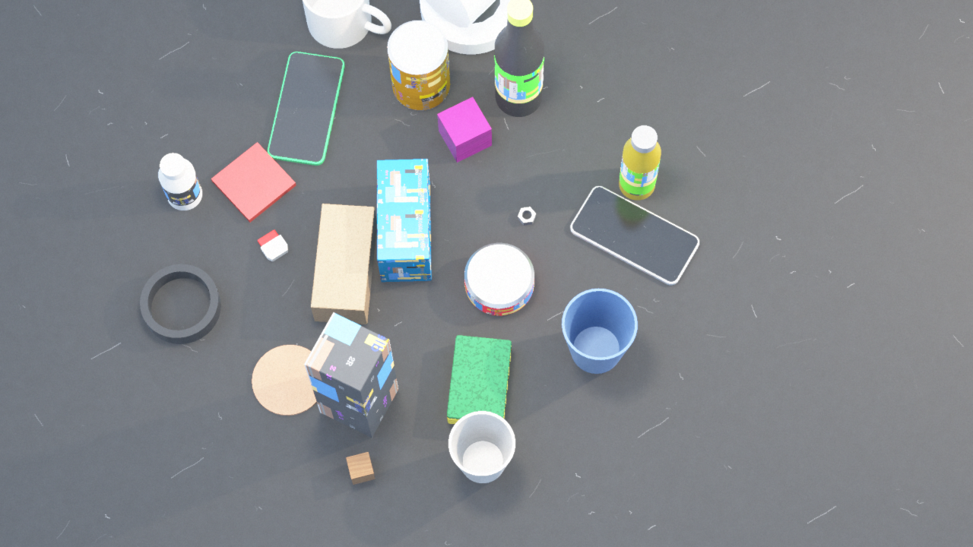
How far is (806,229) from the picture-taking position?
7.669 feet

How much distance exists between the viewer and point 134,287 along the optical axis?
2320mm

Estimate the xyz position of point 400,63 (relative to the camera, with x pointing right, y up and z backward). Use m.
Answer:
(-0.105, 0.256, -2.302)

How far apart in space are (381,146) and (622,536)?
0.580 m

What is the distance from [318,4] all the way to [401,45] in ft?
0.640

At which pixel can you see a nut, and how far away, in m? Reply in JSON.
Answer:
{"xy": [527, 211], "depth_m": 2.344}

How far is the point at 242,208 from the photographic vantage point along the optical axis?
2.346 meters

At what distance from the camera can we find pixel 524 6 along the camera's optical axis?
2191 millimetres

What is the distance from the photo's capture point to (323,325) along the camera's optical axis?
2.300 m

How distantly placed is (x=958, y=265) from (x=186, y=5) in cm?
103.7

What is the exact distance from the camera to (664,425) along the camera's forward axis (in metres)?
2.251

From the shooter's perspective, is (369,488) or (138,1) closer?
(369,488)

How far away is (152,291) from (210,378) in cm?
13.1

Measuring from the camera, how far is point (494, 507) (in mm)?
2218

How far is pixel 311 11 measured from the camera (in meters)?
2.363

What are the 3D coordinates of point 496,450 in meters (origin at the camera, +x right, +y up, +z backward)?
(0.012, -0.210, -2.238)

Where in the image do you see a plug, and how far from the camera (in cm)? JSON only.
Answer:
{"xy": [273, 245], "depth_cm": 232.7}

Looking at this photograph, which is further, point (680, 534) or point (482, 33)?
point (482, 33)
